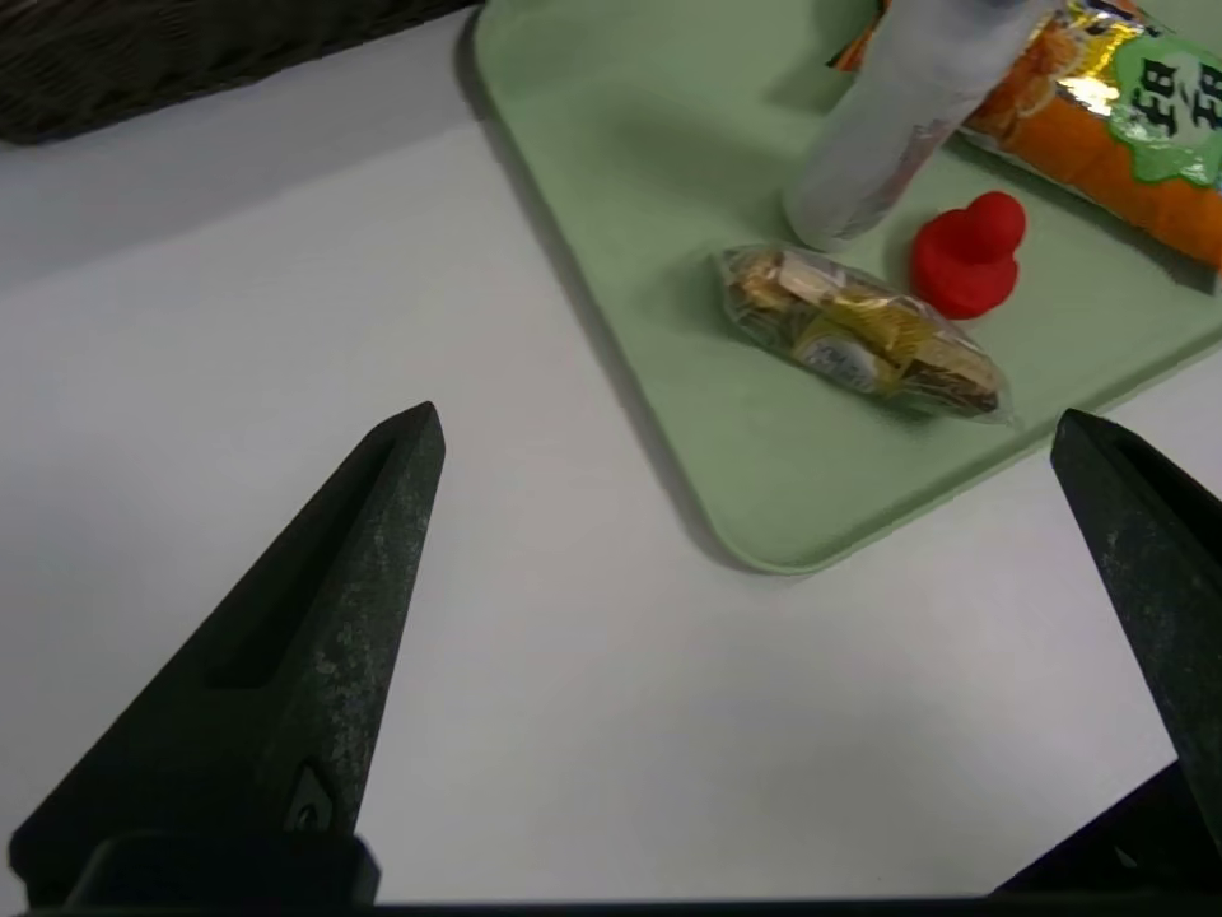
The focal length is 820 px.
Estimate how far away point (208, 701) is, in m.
0.072
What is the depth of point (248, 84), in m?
0.320
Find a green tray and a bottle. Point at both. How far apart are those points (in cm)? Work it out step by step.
Green tray: at (663, 97), depth ≈ 35.2 cm
Bottle: at (946, 46), depth ≈ 23.0 cm
Offset in the image plane ≈ 9.2 cm
Depth offset = 35.2 - 23.0 = 12.2 cm
Distance = √(offset in the image plane² + depth offset²) = √(9.2² + 12.2²) = 15.3 cm
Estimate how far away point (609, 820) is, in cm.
29.4
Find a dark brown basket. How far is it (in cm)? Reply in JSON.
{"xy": [41, 68], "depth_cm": 24.8}
